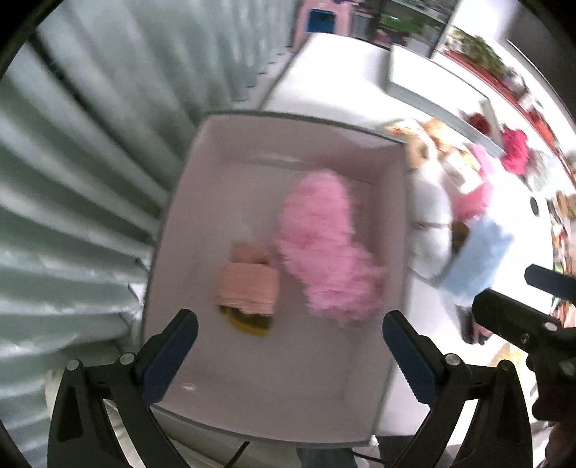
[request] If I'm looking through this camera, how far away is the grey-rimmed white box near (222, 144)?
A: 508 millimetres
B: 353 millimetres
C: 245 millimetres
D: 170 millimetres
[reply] C: 245 millimetres
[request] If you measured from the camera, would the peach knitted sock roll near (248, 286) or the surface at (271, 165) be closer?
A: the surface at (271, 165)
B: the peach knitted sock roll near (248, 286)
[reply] B: the peach knitted sock roll near (248, 286)
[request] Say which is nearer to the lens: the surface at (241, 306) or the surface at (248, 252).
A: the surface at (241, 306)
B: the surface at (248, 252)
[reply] A: the surface at (241, 306)
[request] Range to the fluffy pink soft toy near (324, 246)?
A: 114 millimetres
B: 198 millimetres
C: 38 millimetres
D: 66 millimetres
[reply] B: 198 millimetres
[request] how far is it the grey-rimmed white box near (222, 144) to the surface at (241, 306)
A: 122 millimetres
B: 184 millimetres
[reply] B: 184 millimetres
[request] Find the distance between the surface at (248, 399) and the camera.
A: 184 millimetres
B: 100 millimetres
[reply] A: 184 millimetres
